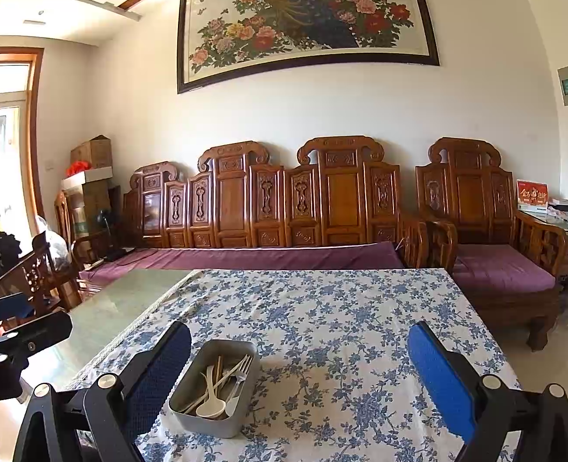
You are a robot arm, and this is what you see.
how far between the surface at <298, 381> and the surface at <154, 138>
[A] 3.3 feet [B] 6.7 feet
B
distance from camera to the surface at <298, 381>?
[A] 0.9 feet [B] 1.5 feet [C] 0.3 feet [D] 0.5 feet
B
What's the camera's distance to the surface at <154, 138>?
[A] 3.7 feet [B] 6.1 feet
B
